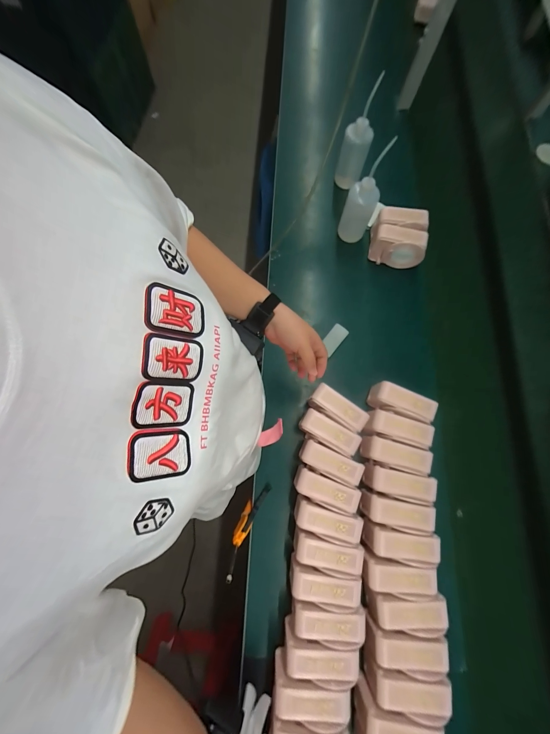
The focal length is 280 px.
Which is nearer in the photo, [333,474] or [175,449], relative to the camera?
[175,449]

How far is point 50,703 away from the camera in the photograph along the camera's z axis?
0.218 metres

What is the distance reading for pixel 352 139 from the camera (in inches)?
28.18

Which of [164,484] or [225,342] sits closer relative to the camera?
[164,484]

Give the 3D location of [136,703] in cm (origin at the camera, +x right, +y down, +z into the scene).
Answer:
(-16.8, 40.6, 33.5)

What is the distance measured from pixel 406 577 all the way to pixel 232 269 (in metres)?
0.625

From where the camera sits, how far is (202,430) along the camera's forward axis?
0.897 ft

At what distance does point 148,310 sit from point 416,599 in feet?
2.130

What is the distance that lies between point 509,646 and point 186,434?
3.278ft

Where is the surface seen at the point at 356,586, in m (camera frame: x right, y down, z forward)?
(0.148, 0.400, 0.505)

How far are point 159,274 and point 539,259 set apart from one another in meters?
1.148

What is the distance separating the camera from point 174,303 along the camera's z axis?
9.55 inches

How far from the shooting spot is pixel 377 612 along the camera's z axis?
1.655 feet

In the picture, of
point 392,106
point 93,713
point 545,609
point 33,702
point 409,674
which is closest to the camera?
point 33,702

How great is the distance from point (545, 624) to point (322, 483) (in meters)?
0.709

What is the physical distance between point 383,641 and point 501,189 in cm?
147.5

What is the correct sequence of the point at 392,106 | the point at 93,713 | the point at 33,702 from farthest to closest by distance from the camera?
1. the point at 392,106
2. the point at 93,713
3. the point at 33,702

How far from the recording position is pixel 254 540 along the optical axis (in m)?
0.617

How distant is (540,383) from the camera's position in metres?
0.835

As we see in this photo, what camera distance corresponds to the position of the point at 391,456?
0.564 metres

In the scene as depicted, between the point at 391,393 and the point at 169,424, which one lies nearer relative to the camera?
the point at 169,424

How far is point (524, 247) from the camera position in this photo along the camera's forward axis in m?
0.898

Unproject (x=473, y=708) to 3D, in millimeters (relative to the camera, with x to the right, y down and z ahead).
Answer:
(444, 762, 619)
